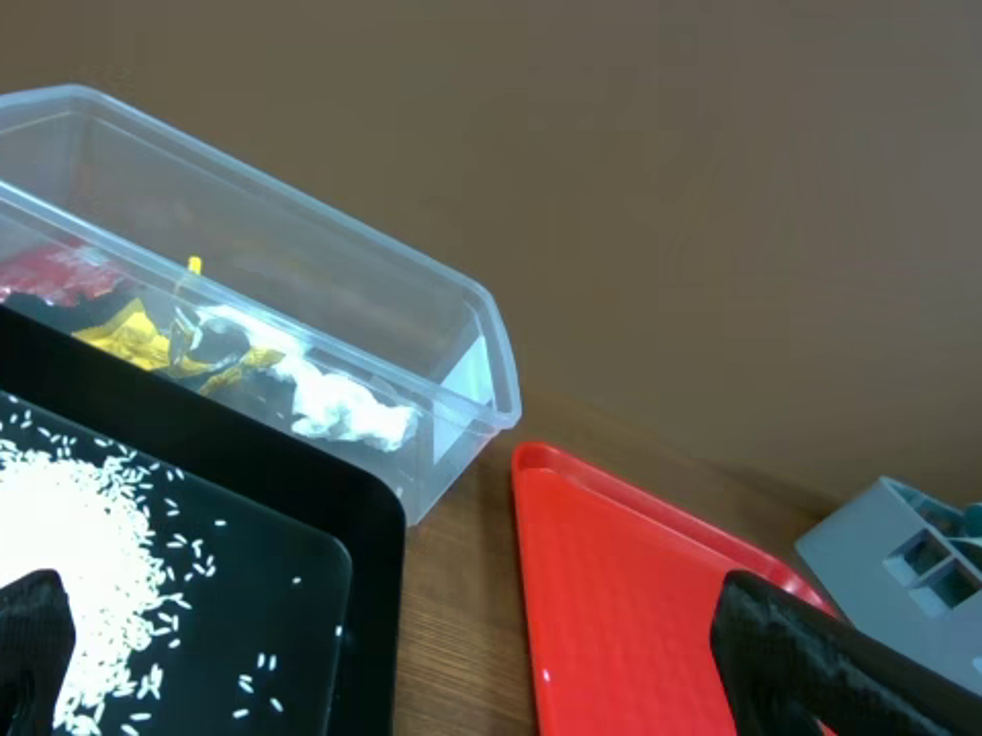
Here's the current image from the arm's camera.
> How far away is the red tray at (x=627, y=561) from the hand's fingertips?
42.5 centimetres
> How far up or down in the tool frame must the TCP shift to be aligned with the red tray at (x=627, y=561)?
down: 25.9 centimetres
